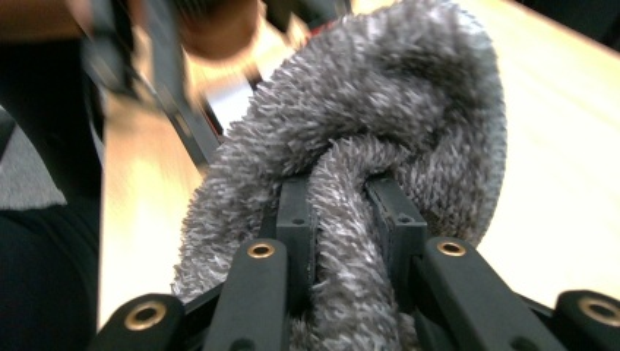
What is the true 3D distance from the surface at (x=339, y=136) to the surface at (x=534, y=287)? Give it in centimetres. 18.6cm
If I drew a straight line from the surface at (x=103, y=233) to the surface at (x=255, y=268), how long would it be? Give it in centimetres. 19.1cm
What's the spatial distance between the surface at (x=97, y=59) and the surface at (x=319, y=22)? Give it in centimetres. 9.4cm
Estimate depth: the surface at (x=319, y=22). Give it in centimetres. 15.0cm
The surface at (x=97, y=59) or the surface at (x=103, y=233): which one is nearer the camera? The surface at (x=97, y=59)
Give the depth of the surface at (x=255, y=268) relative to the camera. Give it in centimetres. 6.4cm
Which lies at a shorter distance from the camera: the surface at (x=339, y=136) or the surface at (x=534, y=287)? The surface at (x=339, y=136)
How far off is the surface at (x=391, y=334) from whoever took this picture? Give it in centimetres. 7.0cm
